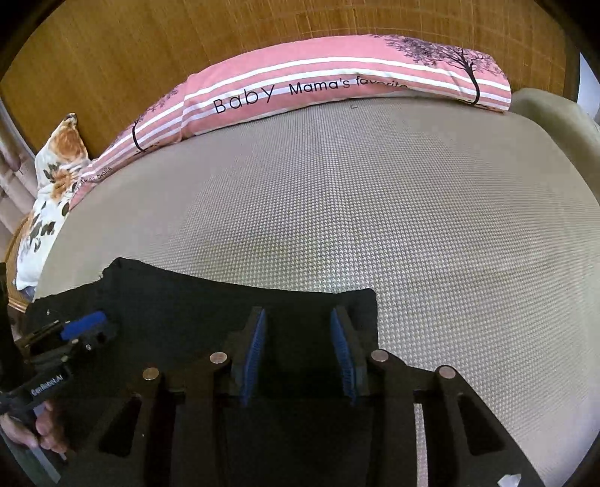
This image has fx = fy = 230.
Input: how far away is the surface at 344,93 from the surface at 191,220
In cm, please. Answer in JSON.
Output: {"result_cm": 25.8}
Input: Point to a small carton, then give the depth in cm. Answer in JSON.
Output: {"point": null, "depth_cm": null}
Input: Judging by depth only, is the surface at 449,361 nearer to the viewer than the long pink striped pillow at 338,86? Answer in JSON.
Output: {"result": true}
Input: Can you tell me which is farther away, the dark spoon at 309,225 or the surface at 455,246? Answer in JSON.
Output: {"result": null}
